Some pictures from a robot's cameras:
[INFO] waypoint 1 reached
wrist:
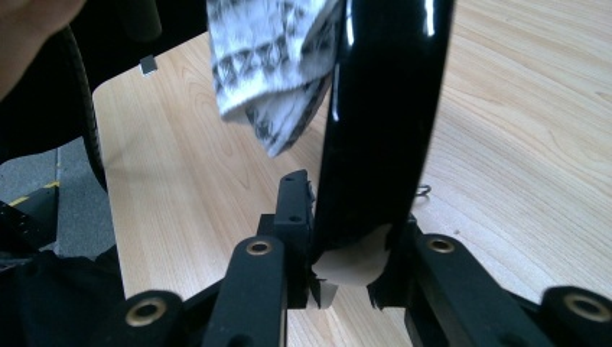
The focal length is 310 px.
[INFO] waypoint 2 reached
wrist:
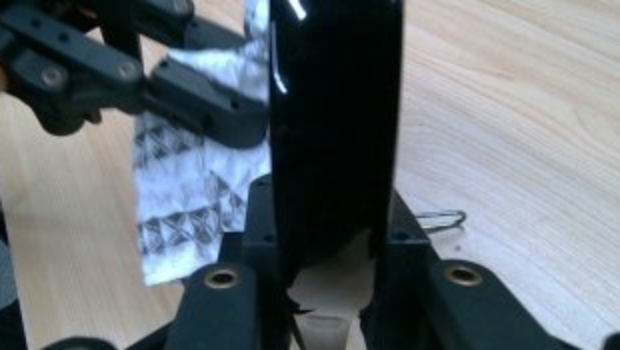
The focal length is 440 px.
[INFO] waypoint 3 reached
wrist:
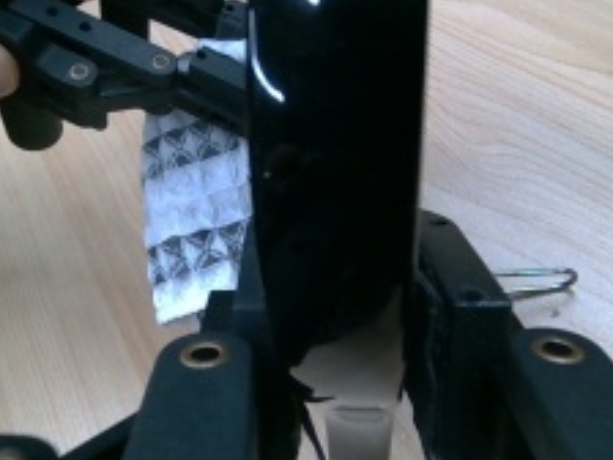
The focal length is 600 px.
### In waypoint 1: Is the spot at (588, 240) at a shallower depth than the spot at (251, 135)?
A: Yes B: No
A: Yes

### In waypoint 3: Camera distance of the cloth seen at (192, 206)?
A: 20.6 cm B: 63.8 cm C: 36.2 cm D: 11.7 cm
A: 20.6 cm

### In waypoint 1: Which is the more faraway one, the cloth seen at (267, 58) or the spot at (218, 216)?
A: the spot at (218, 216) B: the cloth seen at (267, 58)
A: the spot at (218, 216)

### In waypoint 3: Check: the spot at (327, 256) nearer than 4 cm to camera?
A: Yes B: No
B: No

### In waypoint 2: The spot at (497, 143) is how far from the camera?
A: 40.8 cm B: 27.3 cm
B: 27.3 cm

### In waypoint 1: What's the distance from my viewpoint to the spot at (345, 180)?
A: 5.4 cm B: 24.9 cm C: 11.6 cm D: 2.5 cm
A: 5.4 cm

